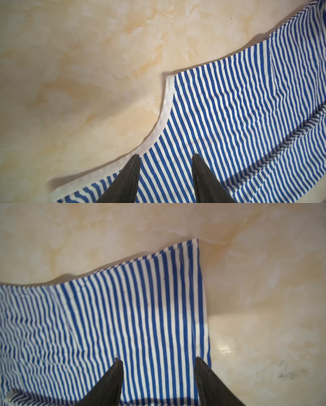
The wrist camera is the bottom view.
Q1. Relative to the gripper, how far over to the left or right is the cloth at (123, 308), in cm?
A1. In the left-right direction, the cloth at (123, 308) is displaced from the claw by 4.7 centimeters to the left.

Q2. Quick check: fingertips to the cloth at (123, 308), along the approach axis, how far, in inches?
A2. The along-axis distance from the fingertips to the cloth at (123, 308) works out to 2.5 inches.

